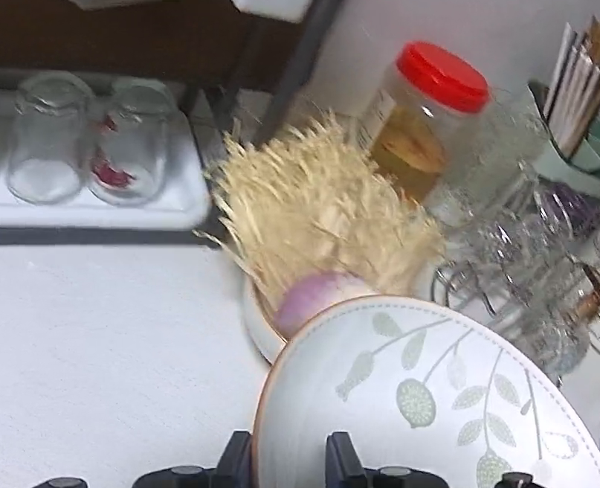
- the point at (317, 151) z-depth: 357 millimeters
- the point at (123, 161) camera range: 395 millimeters
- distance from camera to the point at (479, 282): 489 millimeters
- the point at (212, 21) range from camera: 368 millimeters
